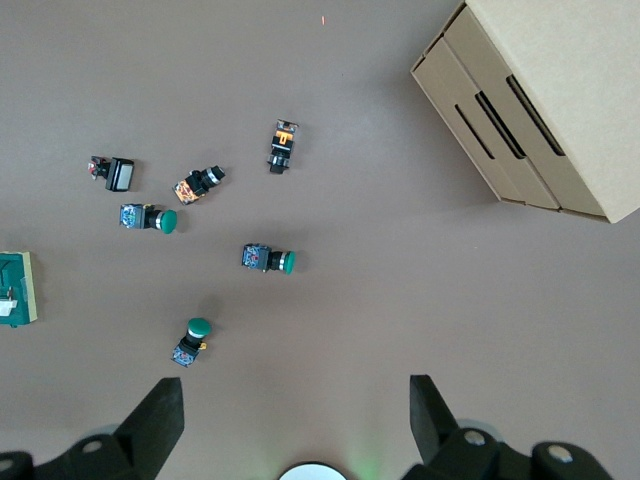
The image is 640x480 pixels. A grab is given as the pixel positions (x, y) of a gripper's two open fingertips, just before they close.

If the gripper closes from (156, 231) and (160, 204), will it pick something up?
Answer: Yes

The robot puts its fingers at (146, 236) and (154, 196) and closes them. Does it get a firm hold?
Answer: Yes

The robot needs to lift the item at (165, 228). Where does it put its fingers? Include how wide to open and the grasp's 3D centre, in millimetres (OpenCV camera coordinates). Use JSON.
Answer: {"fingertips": [[150, 233], [153, 198]], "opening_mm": 57, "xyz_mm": [-269, -40, 609]}

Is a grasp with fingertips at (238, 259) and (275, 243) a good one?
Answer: Yes

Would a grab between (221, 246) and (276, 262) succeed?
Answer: No

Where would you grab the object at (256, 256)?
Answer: [[267, 273], [272, 239]]

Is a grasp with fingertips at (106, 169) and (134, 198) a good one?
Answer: Yes

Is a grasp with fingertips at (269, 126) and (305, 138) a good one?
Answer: Yes

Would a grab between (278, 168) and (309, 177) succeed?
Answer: No

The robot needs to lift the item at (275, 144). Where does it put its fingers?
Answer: [[267, 146], [299, 152]]

